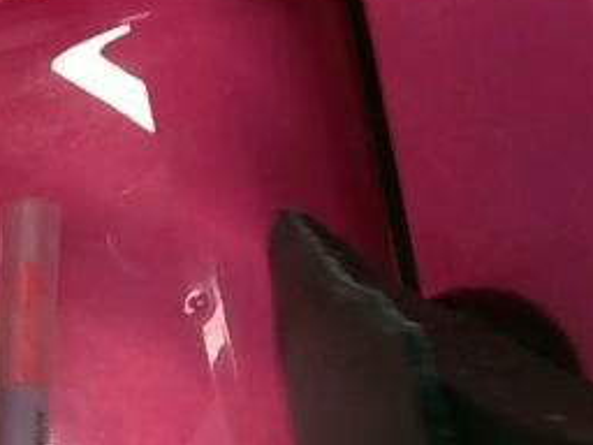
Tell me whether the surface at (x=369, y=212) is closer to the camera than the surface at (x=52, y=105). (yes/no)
No

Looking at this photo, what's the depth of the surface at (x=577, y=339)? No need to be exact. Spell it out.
Sixteen centimetres

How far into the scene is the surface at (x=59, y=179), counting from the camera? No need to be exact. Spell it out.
Twenty centimetres

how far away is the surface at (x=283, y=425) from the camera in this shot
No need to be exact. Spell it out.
Twenty-three centimetres

